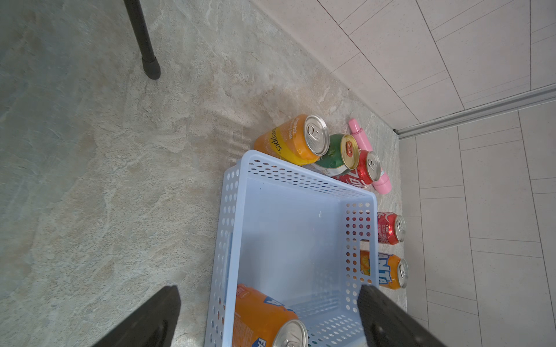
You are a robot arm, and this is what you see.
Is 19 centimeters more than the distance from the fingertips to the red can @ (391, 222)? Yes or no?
no
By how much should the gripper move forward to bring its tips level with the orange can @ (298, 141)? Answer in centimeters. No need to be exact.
18
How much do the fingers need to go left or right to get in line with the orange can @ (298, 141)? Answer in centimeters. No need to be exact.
right by 4
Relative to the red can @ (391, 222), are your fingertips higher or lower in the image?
lower
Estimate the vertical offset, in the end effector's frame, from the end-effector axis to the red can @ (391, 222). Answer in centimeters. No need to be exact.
down by 16
